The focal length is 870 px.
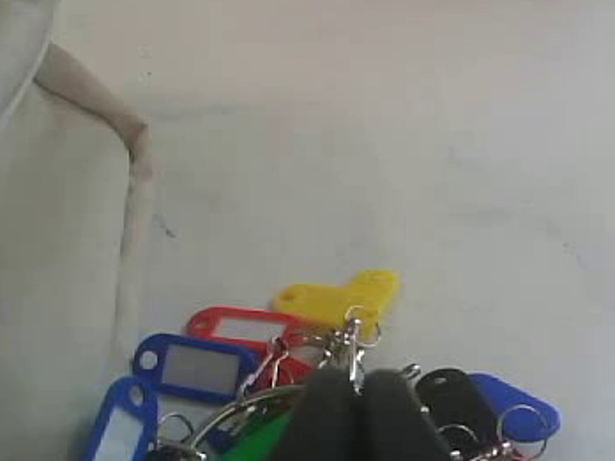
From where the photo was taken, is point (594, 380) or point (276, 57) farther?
point (276, 57)

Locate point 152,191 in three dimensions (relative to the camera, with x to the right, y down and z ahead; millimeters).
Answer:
(-75, -19, 429)

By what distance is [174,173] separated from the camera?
17.65 inches

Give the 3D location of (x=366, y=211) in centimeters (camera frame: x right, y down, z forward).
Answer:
(2.9, -1.0, 42.3)

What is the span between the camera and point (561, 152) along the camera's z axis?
46.2 cm

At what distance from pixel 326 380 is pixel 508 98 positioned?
0.424 meters

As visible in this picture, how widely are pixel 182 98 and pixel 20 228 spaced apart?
17.8 cm

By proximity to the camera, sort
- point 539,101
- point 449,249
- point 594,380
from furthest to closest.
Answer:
point 539,101 > point 449,249 > point 594,380

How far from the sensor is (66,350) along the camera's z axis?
320 millimetres

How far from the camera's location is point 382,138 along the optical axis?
0.475 meters

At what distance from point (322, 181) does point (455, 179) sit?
0.068 metres

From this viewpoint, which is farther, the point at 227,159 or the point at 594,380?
the point at 227,159

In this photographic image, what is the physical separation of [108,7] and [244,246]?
286 mm

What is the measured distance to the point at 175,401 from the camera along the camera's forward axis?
0.331m

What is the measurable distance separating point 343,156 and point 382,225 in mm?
62

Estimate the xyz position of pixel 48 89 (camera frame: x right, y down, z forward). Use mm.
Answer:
(-123, -68, 421)

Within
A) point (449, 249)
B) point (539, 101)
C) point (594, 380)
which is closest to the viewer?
point (594, 380)

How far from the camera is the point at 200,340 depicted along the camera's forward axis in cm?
34.1

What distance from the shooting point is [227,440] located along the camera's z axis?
1.009ft

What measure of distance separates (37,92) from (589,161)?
0.918ft

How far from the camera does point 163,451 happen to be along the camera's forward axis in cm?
29.7

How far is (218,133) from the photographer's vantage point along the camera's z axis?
480 mm

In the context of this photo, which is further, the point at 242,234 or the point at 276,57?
the point at 276,57
